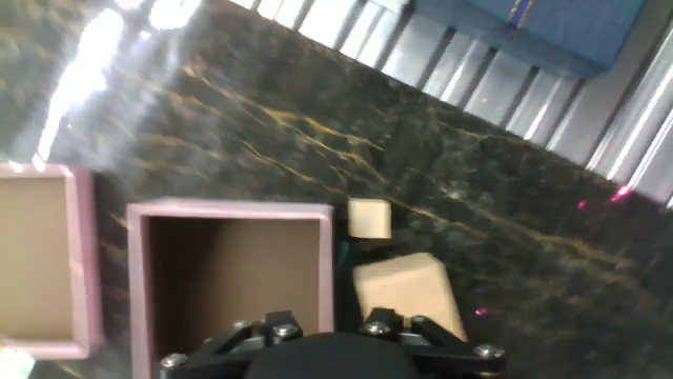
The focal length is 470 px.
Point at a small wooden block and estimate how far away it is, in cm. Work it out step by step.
Position in the image: (368, 210)
Edge pixels: (349, 218), (390, 218)
Span in pixels = 390 - 349 = 41 px
Physical span ≈ 3.4 cm
Depth = focal length × physical span / span in pixels = 470 × 3.4 / 41 = 39.0 cm
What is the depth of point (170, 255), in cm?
43.3
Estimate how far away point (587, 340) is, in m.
0.44
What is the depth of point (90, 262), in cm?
44.0
